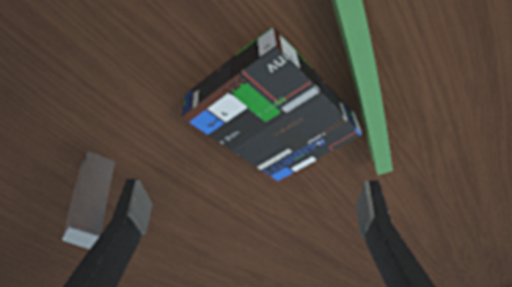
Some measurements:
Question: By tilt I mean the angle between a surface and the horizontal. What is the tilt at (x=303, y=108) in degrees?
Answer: 0°

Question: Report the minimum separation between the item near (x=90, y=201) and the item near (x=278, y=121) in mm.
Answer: 91 millimeters

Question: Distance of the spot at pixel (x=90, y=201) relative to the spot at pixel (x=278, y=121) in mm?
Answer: 143 millimeters

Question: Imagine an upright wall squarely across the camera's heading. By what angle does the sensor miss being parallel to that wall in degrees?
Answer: 41°

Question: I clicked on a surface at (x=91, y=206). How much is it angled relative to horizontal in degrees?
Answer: 90°

